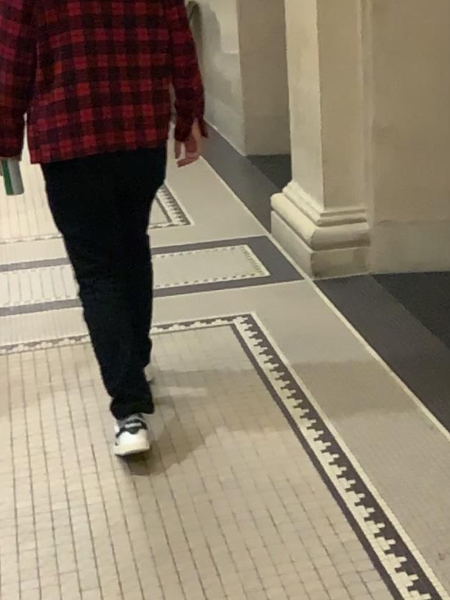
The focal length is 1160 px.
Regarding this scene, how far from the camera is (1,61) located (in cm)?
320

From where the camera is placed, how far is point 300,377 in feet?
12.5

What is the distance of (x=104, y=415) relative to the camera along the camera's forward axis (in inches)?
142

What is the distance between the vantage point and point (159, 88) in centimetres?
325

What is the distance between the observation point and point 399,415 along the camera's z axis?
3496 millimetres

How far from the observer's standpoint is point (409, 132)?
15.0ft

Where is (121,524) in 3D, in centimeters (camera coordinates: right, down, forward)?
(-26, 57, 298)

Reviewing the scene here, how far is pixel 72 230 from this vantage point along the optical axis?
3.29 m

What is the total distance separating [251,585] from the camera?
2682 millimetres

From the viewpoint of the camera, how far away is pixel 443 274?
467 cm
